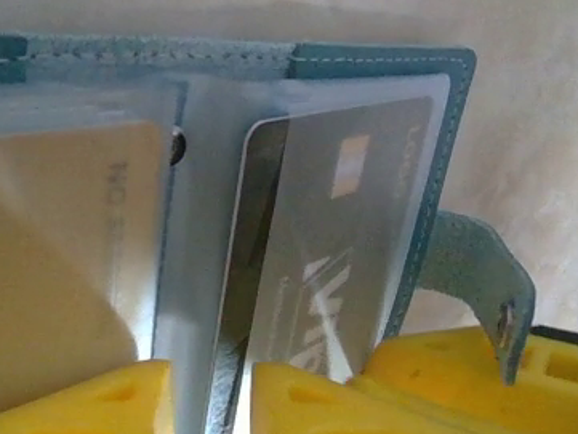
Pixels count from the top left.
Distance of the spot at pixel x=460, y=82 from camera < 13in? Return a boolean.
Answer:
True
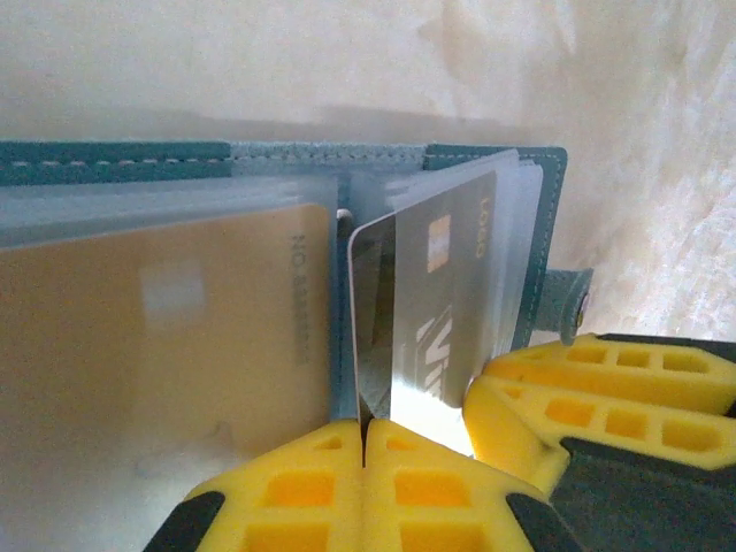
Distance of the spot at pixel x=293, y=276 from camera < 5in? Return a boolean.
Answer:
True
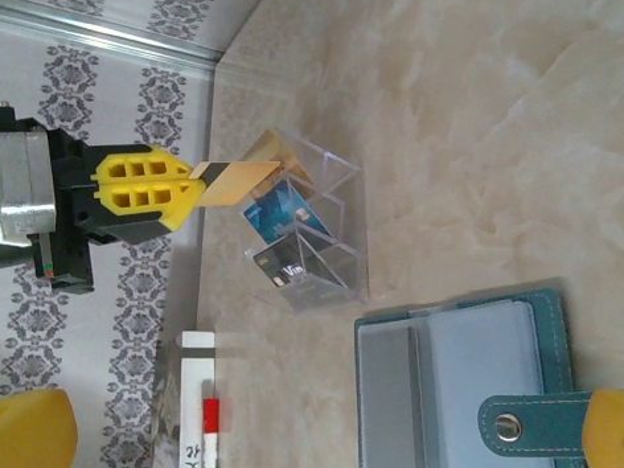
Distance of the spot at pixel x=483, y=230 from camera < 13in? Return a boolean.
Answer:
True
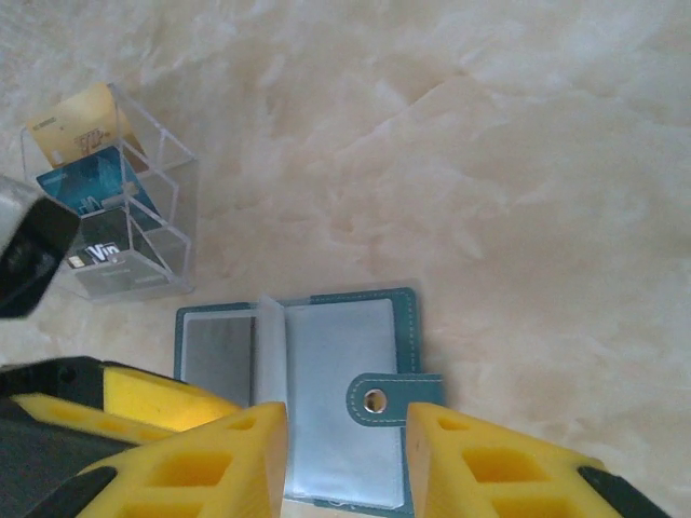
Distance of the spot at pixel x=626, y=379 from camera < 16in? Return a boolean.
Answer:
True
